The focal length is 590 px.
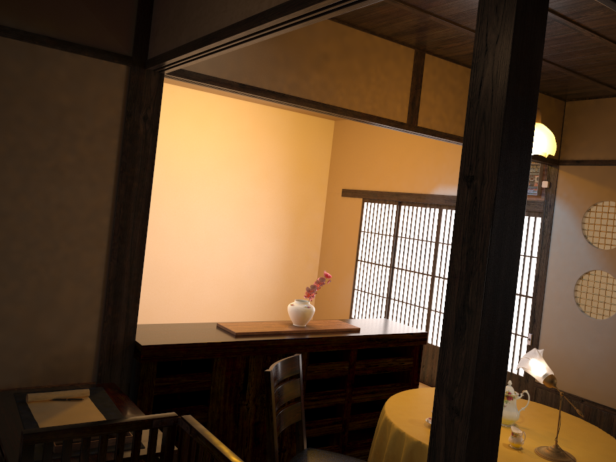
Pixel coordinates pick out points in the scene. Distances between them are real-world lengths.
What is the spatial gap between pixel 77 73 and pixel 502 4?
236 centimetres

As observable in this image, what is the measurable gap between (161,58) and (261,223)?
4.85 meters

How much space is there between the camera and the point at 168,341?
331 cm

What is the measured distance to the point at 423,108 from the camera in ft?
14.2

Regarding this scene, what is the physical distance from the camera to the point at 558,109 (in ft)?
17.3

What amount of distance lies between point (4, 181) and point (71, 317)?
2.49 ft

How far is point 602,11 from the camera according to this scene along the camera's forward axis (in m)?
3.15

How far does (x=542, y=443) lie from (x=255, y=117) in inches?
214

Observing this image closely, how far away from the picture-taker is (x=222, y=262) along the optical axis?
745 cm

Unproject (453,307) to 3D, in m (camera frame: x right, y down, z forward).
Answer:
(0.32, 0.17, 1.29)

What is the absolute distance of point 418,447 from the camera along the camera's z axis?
9.77 feet

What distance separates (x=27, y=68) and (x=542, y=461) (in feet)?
10.3

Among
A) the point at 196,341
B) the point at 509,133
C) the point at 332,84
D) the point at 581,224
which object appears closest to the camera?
the point at 509,133

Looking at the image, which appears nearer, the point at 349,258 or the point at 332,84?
the point at 332,84

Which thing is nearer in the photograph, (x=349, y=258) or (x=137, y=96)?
(x=137, y=96)

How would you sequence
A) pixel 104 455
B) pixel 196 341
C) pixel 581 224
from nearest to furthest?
pixel 104 455, pixel 196 341, pixel 581 224

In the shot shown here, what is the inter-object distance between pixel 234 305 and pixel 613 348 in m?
4.44

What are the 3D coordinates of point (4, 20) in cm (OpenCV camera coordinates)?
(-143, -99, 275)

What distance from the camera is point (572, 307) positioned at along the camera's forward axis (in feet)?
16.9

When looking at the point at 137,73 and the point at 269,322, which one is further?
the point at 269,322

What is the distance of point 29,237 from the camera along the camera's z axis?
2.91 meters

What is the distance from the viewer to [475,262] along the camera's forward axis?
1251 millimetres

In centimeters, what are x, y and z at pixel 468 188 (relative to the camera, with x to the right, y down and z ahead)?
(35, -9, 128)
